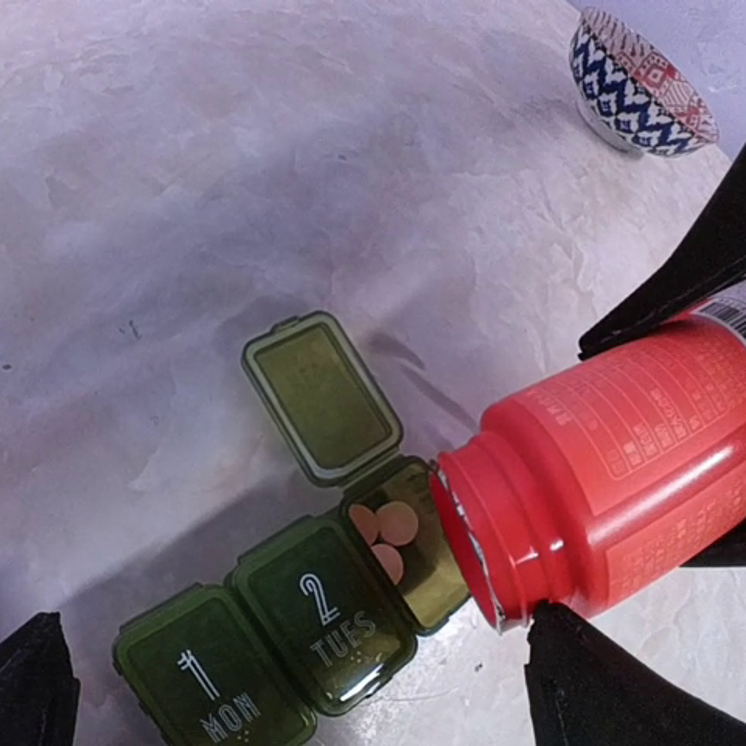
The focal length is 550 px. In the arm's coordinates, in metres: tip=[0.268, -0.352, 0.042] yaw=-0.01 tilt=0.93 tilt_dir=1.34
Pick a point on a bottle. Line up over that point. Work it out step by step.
Bottle: at (610, 470)
Spot straight below the gripper: (282, 643)
Offset right in the picture ≈ 0.046 m
Offset up in the picture ≈ 0.025 m
Picture right, in the arm's axes = (cos(yaw), sin(yaw)) = (cos(-0.01), sin(-0.01)) = (1.000, -0.010)
Picture up, in the arm's axes = (-sin(yaw), cos(yaw)) = (0.010, 1.000)
Move = offset right × picture right + offset up × picture up = 0.046 × (1.000, -0.010) + 0.025 × (0.010, 1.000) = (0.046, 0.025) m
Goal = tip + move = (0.268, -0.352) + (0.046, 0.025) = (0.314, -0.327) m
Distance to move = √(0.046² + 0.025²) = 0.052 m
Lined up already (within 0.02 m)? 0.052 ≥ 0.02, so no
